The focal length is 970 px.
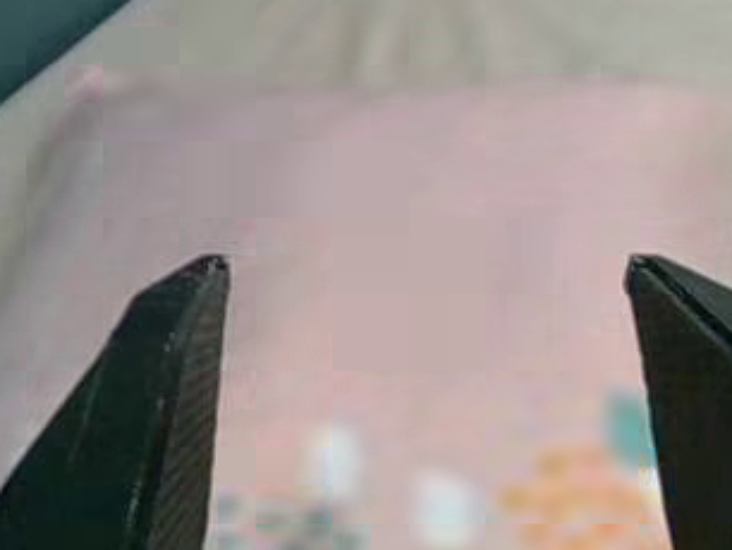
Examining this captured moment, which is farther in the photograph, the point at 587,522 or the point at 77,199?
the point at 77,199

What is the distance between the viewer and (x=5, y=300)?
40.4cm

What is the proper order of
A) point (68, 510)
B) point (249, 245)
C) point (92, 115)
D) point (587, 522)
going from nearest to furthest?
point (68, 510) → point (587, 522) → point (249, 245) → point (92, 115)

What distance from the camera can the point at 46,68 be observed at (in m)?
0.74

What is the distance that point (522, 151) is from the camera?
0.42m

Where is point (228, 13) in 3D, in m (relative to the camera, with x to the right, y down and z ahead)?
(-0.110, -0.210, 0.762)

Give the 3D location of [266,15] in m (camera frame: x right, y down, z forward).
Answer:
(-0.079, -0.207, 0.759)

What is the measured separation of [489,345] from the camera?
341mm

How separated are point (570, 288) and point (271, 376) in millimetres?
116

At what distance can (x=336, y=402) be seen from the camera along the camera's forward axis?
1.057 ft

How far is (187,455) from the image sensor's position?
0.293 ft

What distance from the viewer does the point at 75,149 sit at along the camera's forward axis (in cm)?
45.5

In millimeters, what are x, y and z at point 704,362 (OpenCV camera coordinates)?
(32, 8, 94)

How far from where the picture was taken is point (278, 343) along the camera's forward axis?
33.9 centimetres

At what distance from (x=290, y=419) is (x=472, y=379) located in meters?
0.06

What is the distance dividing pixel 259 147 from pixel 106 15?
0.42 meters

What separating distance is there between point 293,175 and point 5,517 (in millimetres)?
338

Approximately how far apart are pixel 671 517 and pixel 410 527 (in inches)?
7.75

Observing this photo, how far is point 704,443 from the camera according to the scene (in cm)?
9.4

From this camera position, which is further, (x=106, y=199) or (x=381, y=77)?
(x=381, y=77)

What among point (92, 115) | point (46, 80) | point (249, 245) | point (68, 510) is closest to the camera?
point (68, 510)

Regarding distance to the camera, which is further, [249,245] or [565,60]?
[565,60]

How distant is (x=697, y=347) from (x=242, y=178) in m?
0.33
